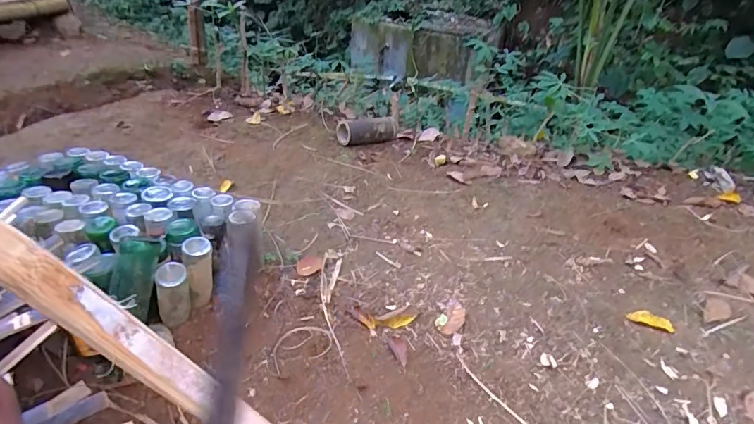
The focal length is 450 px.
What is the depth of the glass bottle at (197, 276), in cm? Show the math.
Edge pixels: (196, 236), (197, 307)
Actual span ≈ 15.5 cm
Apparent span = √((197 − 196)² + (307 − 236)²) = 71 px
Distance = focal length × actual span ÷ apparent span = 450 × 15.5 ÷ 71 = 98.2 cm
